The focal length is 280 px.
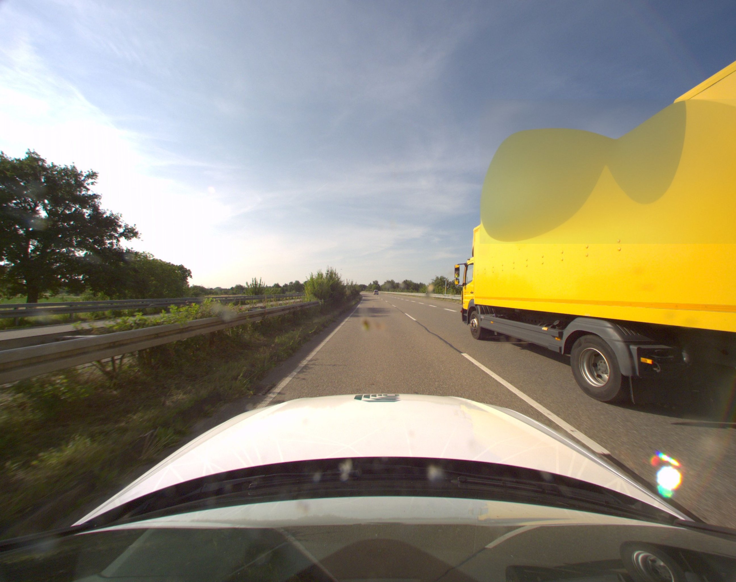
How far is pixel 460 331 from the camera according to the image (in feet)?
32.5

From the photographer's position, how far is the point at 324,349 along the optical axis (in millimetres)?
7339

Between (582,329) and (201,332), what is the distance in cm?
664

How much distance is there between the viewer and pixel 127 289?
1266 inches

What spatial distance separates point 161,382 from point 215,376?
67 cm

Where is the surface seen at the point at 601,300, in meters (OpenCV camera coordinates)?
(2.98, 0.14, 3.59)

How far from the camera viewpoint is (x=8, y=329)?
10459mm

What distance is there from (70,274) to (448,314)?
33.6 metres

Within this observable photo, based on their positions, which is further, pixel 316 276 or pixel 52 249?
pixel 52 249

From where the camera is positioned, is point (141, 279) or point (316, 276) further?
point (141, 279)

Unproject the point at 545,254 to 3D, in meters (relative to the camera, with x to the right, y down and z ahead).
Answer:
(2.98, -0.59, 4.77)

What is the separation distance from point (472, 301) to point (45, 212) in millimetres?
44047

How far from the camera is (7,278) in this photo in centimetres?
2415

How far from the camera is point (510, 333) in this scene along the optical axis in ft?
20.3

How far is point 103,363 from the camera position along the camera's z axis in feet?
12.5

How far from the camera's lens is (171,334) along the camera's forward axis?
4532 mm

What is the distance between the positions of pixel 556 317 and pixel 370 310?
53.8 ft

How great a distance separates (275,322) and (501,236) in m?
7.24

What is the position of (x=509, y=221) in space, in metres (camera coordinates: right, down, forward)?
(2.99, -1.47, 6.06)

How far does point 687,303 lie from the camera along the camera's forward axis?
8.53 ft

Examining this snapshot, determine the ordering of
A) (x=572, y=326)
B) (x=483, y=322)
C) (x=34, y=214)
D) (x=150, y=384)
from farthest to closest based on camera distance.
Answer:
(x=34, y=214) > (x=483, y=322) > (x=572, y=326) > (x=150, y=384)

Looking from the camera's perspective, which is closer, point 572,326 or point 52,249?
point 572,326

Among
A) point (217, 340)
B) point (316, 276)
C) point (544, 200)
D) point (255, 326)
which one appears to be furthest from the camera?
point (316, 276)
